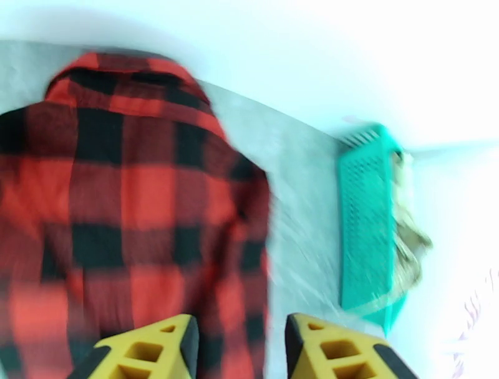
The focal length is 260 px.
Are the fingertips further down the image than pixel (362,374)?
No.
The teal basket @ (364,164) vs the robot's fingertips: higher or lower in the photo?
Higher.
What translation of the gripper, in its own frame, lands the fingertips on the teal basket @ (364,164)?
Right 19.7 cm, down 5.1 cm and forward 31.0 cm.
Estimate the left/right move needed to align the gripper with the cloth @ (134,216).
Left 7.4 cm.
